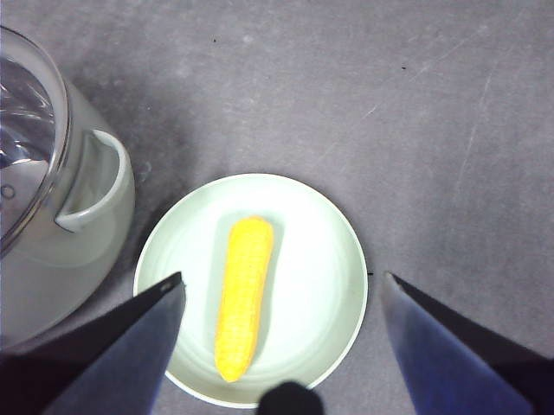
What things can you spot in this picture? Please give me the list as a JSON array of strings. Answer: ["pale green plate", "long yellow object that looks like corn", "pot with a clear lid and a side handle", "dark gripper fingers", "grey surface"]
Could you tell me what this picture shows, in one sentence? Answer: A long yellow object that looks like an ear of corn lies on a pale green plate on a grey surface, with a pot with a clear lid at the left and dark gripper fingers at the bottom.
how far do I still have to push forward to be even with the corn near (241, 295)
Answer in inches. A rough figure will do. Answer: ~6 in
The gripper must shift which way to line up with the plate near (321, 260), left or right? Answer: right
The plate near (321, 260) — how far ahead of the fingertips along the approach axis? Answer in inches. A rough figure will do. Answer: ~8 in
